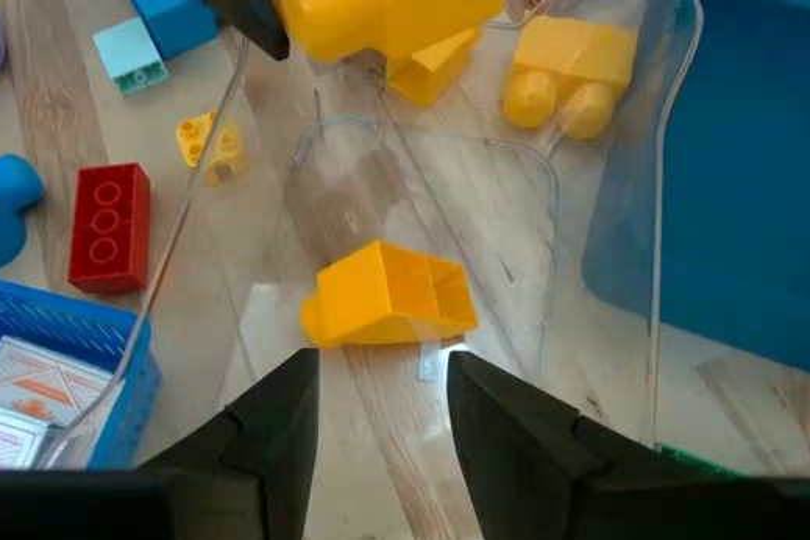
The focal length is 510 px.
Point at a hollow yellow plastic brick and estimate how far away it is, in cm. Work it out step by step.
Location: (575, 55)
Edges: (512, 65), (627, 88)
Size in pixels = sqrt((627 - 512)^2 + (88 - 65)^2) = 117 px
Real size ≈ 6.0 cm
Distance from the camera = focal length * real size / size in pixels = 510 * 6.0 / 117 = 26.2 cm
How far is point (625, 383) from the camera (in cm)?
24.0
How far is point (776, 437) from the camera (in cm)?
22.9
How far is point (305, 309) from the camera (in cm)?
23.7
